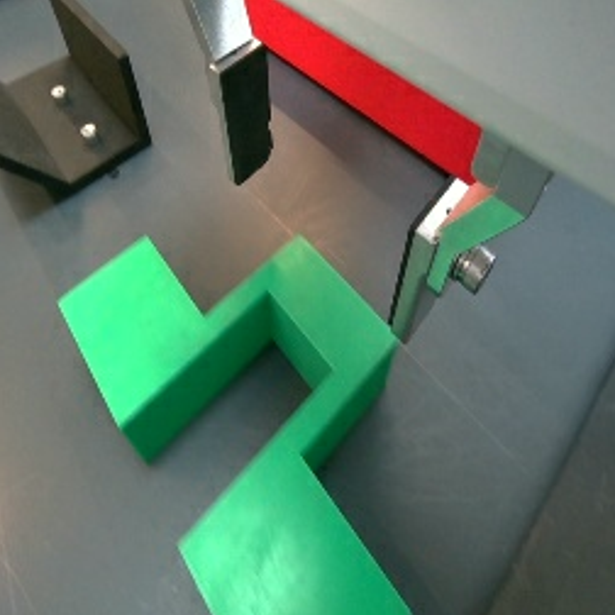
I need to know: is the surface at (x=101, y=355) over 24 centimeters from the camera? Write 1 for yes and 0 for no.
0

What distance separates the surface at (x=320, y=240) from the camera?
around 22.2 centimeters

What distance is the surface at (x=411, y=496) from the camera at?
around 15.7 centimeters

From where this photo was taken, how far away is the surface at (x=23, y=543)?
around 14.7 centimeters

Kindly provide the distance between the surface at (x=411, y=496) and the surface at (x=572, y=594).
around 5.5 centimeters

Is the surface at (x=543, y=535) more than 8 centimeters from where the picture was taken? Write 1 for yes and 0 for no.
1

Camera distance of the surface at (x=572, y=594)?
around 12.1 centimeters

